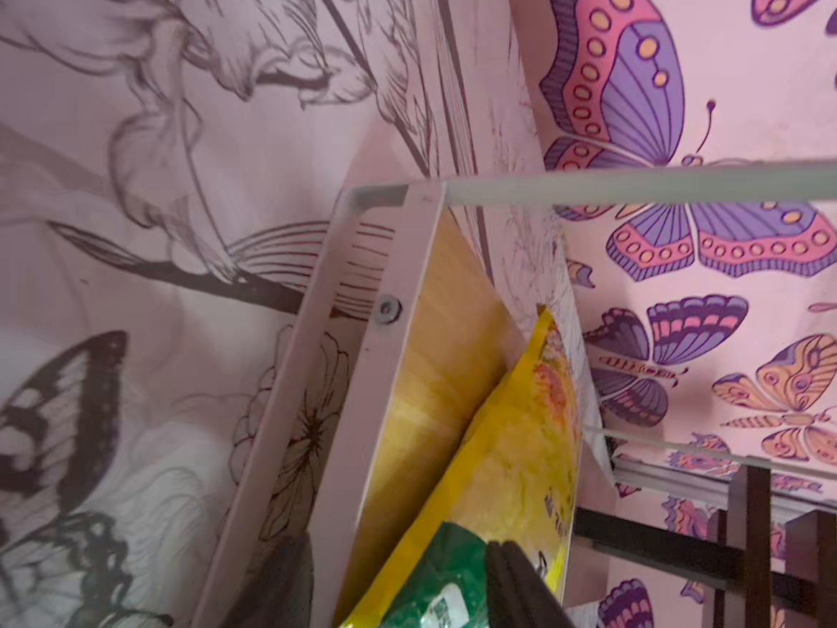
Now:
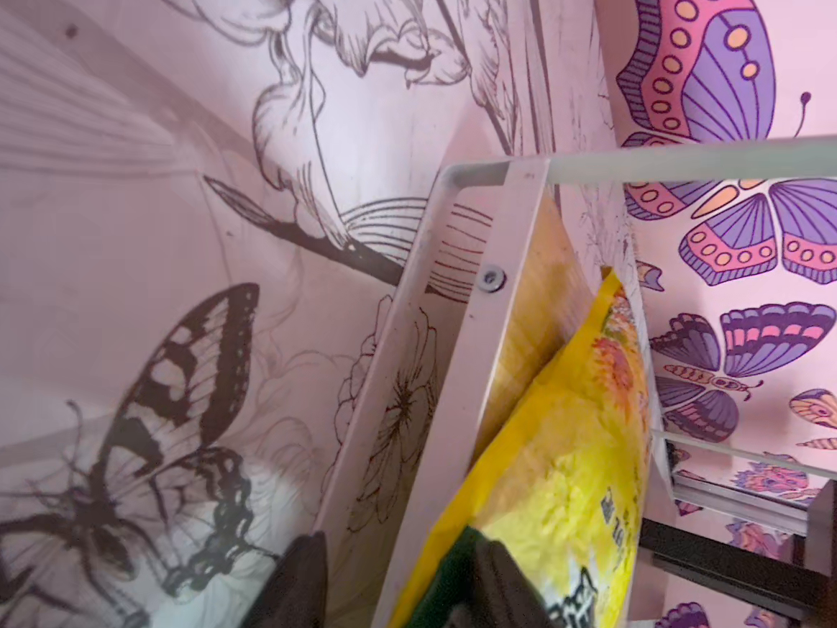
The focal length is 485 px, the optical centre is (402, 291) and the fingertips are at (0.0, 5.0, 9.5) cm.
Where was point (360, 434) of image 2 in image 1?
[258, 474]
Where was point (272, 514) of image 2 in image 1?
[155, 573]
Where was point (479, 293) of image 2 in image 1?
[375, 325]
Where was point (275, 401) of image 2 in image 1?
[153, 453]
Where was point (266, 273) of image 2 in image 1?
[135, 318]
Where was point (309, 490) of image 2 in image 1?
[202, 540]
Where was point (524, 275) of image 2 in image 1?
[423, 306]
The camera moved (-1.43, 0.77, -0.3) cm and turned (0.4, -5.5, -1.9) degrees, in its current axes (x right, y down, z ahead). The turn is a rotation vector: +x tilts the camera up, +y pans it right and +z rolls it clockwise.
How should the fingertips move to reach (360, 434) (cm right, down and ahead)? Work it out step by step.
Match in image 1: (258, 474)
Lens distortion: small
Corrected for the turn = (258, 474) rotated by (-0.4, 5.5, 1.9) degrees = (301, 469)
Disparity in x = 301 − 360 = -59 px
Pixels from centre = 301 − 402 = -101 px
Depth = (focal length × move right − pixels from centre × move ahead) / disparity = (485 × (-1.43) − (-101) × (-0.3)) / (-59) = (-693.55 − 30.3) / (-59) = -723.85 / (-59) = 12.3 cm
Right of the camera ≈ -1.1 cm
Down from the camera ≈ 3.4 cm
Offset = (right, down, depth) − fingertips = (-1.1, 3.4, 12.3) − (0.0, 5.0, 9.5) = (-1.1, -1.6, 2.8) cm
Between the fingers? no
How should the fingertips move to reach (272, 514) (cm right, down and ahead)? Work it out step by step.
Match in image 1: (155, 573)
Lens distortion: small
Corrected for the turn = (155, 573) rotated by (-0.4, 5.5, 1.9) degrees = (202, 558)
Disparity in x = 202 − 272 = -70 px
Pixels from centre = 202 − 402 = -200 px
Depth = (focal length × move right − pixels from centre × move ahead) / disparity = (485 × (-1.43) − (-200) × (-0.3)) / (-70) = (-693.55 − 60) / (-70) = -753.55 / (-70) = 10.8 cm
Right of the camera ≈ -2.9 cm
Down from the camera ≈ 4.7 cm
Offset = (right, down, depth) − fingertips = (-2.9, 4.7, 10.8) − (0.0, 5.0, 9.5) = (-2.9, -0.3, 1.3) cm
Between the fingers? maybe
